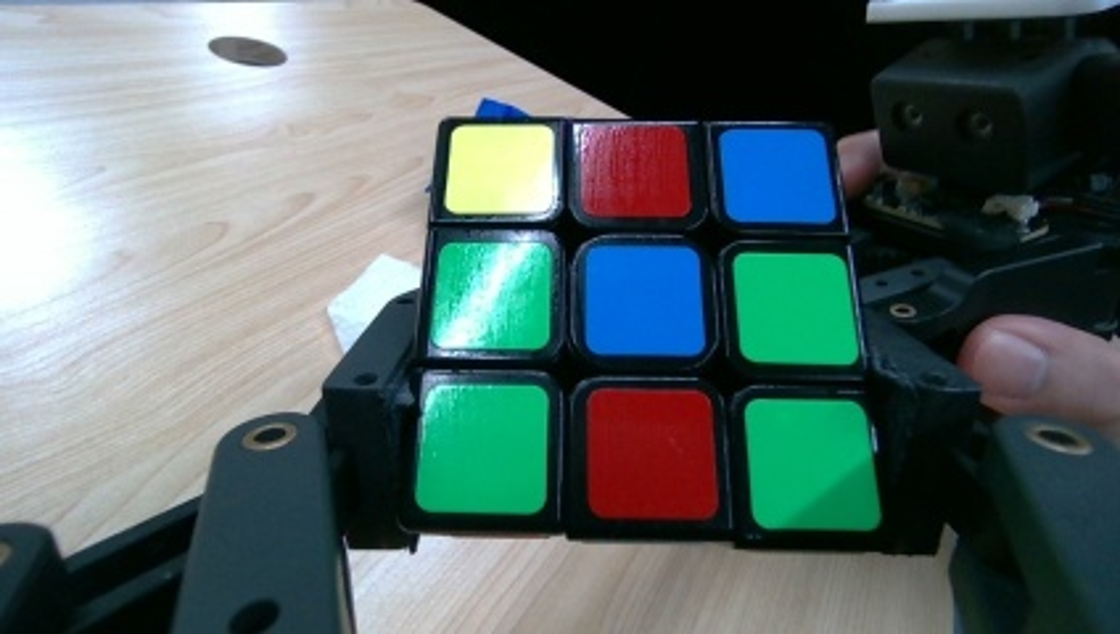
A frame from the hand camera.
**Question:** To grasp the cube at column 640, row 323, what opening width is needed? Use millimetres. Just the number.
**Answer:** 61

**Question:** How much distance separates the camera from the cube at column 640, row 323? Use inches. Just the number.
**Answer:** 3.1

